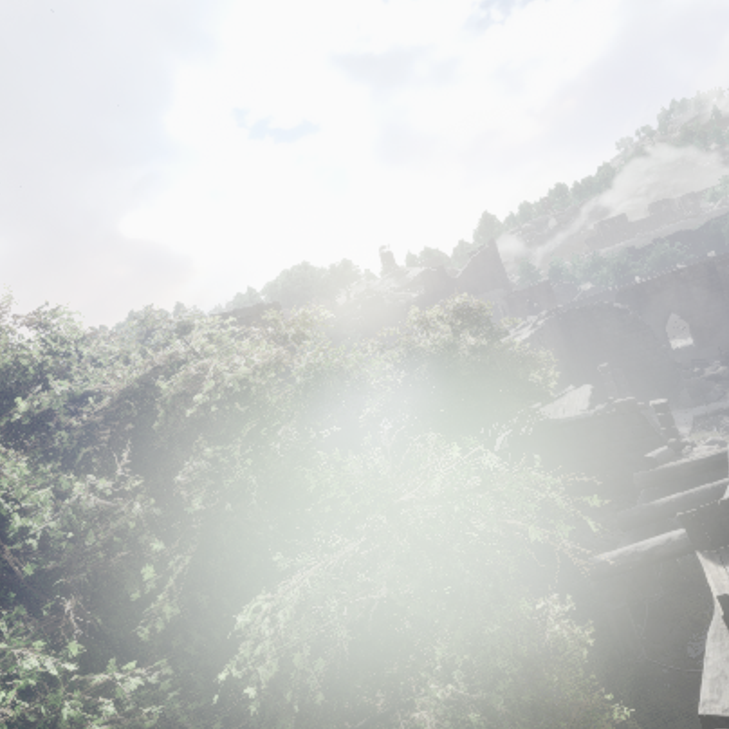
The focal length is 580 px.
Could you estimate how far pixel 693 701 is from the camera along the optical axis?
10.1m

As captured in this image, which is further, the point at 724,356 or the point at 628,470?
the point at 724,356

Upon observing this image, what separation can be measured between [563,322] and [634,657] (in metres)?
28.9

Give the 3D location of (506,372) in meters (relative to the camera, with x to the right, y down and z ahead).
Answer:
(4.39, 0.23, 17.80)

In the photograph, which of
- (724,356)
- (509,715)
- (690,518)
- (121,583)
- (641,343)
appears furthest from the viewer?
(724,356)

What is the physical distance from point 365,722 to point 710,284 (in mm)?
44859

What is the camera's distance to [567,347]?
3714cm

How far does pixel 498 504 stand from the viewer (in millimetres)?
5808

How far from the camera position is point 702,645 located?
11.6 metres

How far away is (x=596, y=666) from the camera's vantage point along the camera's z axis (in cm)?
1121

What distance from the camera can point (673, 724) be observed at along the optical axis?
9588 millimetres

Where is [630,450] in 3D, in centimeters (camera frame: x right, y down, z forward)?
(845, 269, 1832)

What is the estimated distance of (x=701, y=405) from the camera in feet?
104

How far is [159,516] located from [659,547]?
877 cm

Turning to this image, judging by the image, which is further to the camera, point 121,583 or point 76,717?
point 121,583

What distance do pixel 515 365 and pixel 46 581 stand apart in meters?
14.7

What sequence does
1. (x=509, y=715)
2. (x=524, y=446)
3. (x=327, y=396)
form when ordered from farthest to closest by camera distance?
(x=524, y=446) > (x=509, y=715) > (x=327, y=396)

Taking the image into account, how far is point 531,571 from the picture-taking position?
15.0 m

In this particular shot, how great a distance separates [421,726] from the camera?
5.03 m

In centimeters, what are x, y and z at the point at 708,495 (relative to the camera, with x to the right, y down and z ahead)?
(691, 261, 1162)

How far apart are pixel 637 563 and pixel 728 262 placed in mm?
37539

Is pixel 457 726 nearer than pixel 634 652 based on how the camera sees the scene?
Yes

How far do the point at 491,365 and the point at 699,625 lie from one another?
7.96 metres
